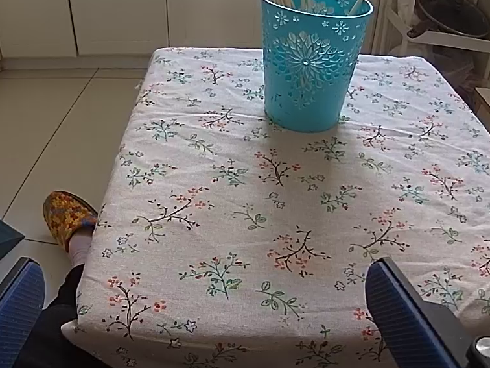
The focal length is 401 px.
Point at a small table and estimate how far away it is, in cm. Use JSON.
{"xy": [303, 247], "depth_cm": 34.7}
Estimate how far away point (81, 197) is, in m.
0.997
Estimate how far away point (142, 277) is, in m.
0.321
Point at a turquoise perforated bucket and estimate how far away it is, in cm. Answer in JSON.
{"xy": [313, 56], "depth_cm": 41.6}
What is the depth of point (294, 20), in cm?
39.8
